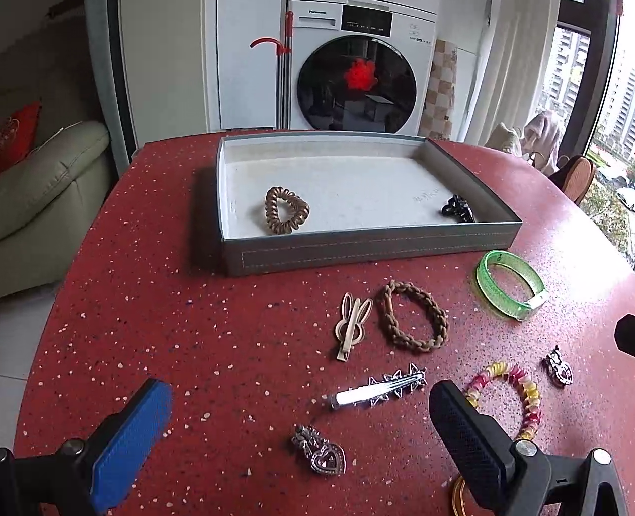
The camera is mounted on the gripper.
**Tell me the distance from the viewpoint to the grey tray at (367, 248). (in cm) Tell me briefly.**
Close to 23.7 centimeters.

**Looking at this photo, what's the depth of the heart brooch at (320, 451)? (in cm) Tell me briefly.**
That's 13.5 centimeters.

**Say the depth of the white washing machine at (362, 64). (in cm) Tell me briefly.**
Roughly 103.9 centimeters from the viewpoint.

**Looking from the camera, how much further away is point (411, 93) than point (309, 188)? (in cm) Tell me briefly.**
Roughly 81.9 centimeters farther from the camera.

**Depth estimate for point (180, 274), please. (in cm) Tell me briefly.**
I'd estimate 22.5 centimeters.

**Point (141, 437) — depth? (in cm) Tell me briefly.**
I'd say 7.3 centimeters.

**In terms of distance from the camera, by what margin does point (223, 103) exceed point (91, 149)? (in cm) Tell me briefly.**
Point (223, 103) is farther by 41.3 centimeters.

